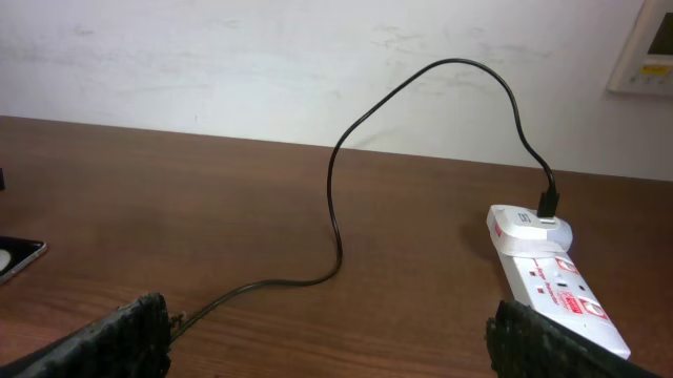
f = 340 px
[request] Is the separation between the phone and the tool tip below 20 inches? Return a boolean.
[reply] true
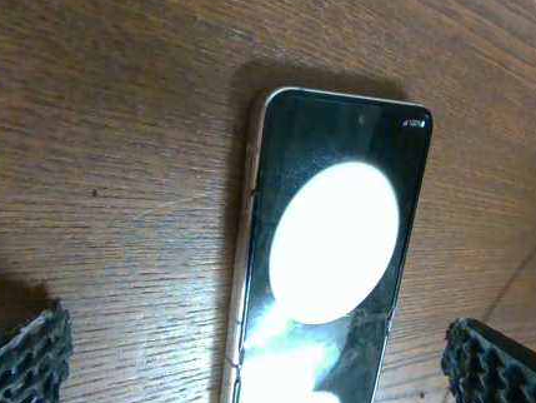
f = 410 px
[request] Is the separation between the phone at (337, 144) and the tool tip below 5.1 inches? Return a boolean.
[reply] true
